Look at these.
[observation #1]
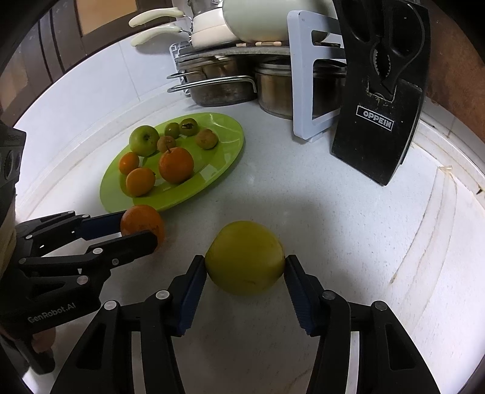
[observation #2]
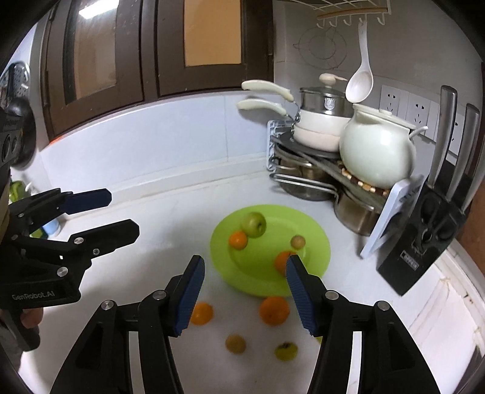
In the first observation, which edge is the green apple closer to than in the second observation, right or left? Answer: left
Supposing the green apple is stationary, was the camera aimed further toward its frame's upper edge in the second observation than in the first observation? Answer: yes
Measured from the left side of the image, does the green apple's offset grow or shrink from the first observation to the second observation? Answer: grow
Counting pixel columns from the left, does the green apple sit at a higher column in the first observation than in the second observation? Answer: no
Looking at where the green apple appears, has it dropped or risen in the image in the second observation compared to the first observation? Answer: dropped
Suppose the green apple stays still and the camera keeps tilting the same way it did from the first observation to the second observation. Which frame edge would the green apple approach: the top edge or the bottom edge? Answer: the bottom edge
